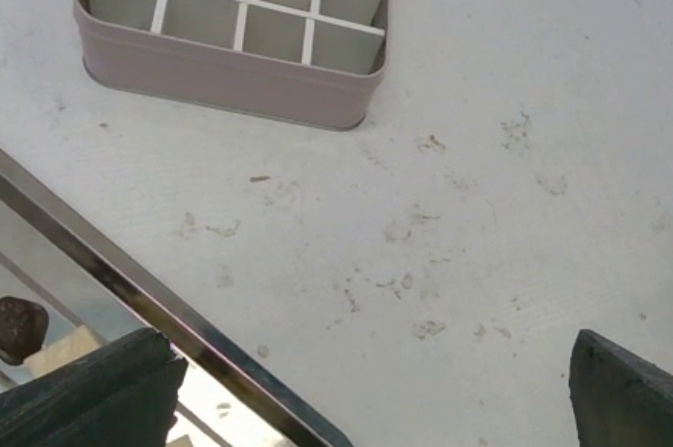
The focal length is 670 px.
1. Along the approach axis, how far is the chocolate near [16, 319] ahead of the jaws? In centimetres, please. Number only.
10.5
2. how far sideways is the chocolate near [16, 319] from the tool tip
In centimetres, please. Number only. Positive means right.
-18.3
